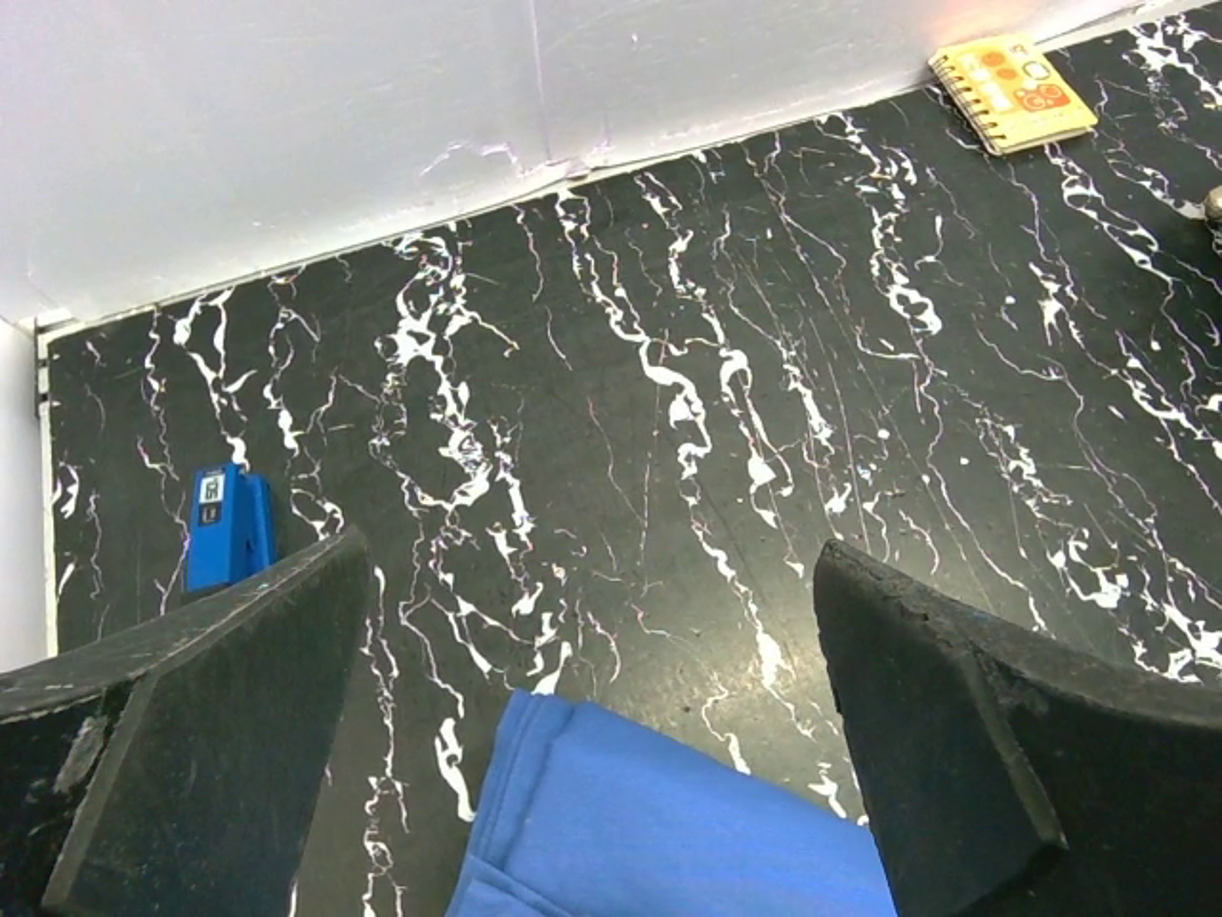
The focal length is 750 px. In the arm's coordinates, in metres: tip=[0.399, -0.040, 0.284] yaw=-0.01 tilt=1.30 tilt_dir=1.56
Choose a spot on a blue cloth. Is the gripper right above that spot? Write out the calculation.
Blue cloth: pixel (608, 820)
Where the gripper would land: (607, 703)
Offset right in the image ≈ 0.000 m
Offset up in the image ≈ -0.050 m
Image right, in the arm's axes = (cos(yaw), sin(yaw)) = (cos(-0.01), sin(-0.01)) = (1.000, -0.010)
Image up, in the arm's axes = (-sin(yaw), cos(yaw)) = (0.010, 1.000)
Move = offset right · image right + offset up · image up = 0.000 · (1.000, -0.010) + (-0.050) · (0.010, 1.000) = (-0.001, -0.050) m
Target = tip + move = (0.399, -0.040) + (-0.001, -0.050) = (0.398, -0.090) m
Length of the move = √((-0.001)² + (-0.050)²) = 0.050 m
Lined up (within 0.02 m)? 0.050 ≥ 0.02, so no
